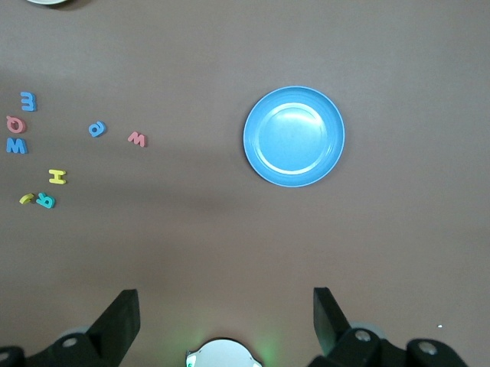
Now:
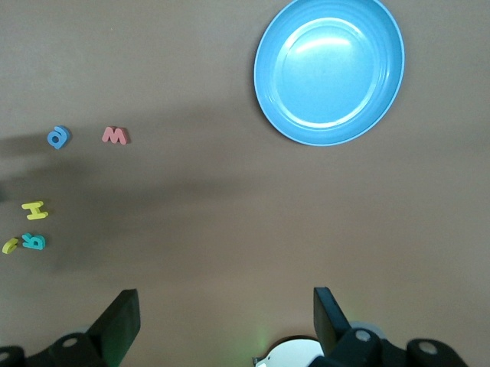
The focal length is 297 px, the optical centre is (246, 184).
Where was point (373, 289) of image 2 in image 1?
[297, 310]
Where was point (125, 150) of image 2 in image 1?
[141, 151]
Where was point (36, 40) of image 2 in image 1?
[108, 64]
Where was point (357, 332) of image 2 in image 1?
on the gripper
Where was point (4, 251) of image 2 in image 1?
[21, 201]
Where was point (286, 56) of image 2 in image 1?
[270, 119]
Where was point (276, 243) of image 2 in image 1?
[230, 251]
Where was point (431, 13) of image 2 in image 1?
[367, 119]
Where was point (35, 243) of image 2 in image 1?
[46, 202]
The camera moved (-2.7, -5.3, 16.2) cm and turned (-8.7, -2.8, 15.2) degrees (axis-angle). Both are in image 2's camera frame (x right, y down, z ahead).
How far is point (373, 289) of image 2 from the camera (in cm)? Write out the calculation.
Match in image 1: (297, 310)
Lens distortion: small
Corrected for the turn = (297, 310) rotated by (8.7, 2.8, -15.2) degrees = (334, 243)
Disparity in y = 243 - 289 = -46 px
Pixels from centre = 243 - 184 = 59 px
Depth = (focal length * move down - pixels from centre * move ahead) / disparity = (297 * (-5.3) - 59 * 16.2) / (-46) = (-1574.1 - 955.8) / (-46) = -2529.9 / (-46) = 55.0 cm
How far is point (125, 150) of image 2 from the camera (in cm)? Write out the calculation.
Match in image 1: (141, 151)
Lens distortion: small
Corrected for the turn = (141, 151) rotated by (8.7, 2.8, -15.2) degrees = (144, 133)
Disparity in x = 144 - 125 = 19 px
Pixels from centre = 144 - 246 = -102 px
Depth = (focal length * move right - pixels from centre * move ahead) / disparity = (297 * (-2.7) - (-102) * 16.2) / 19 = (-801.9 - (-1652.4)) / 19 = 850.5 / 19 = 44.8 cm
